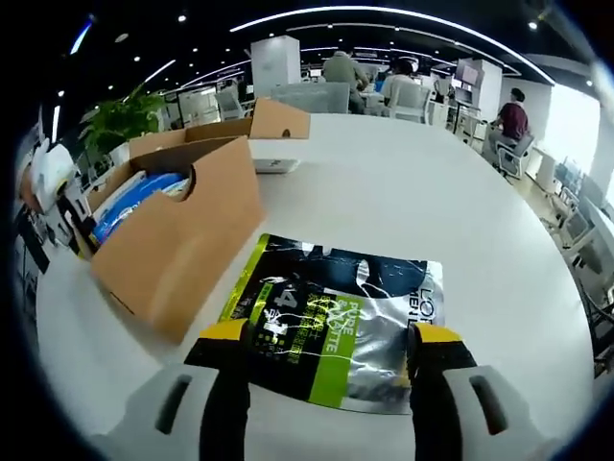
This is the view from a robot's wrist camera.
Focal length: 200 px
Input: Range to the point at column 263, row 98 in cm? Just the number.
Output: 15.0
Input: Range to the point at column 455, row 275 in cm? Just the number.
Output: 14.7
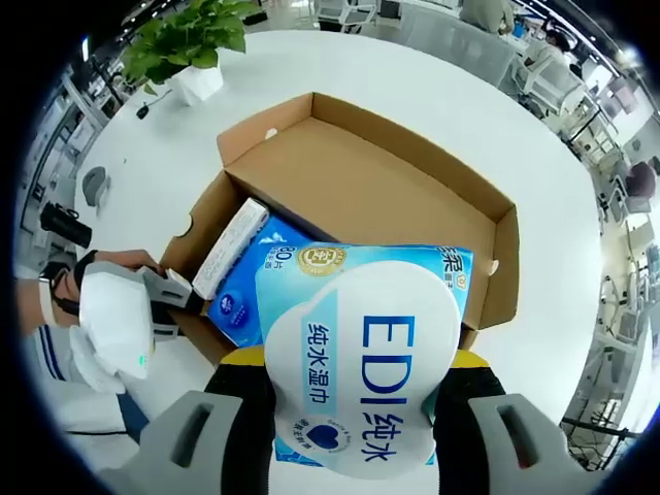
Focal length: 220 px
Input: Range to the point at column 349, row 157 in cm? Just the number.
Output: 22.7
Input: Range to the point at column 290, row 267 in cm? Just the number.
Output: 7.7
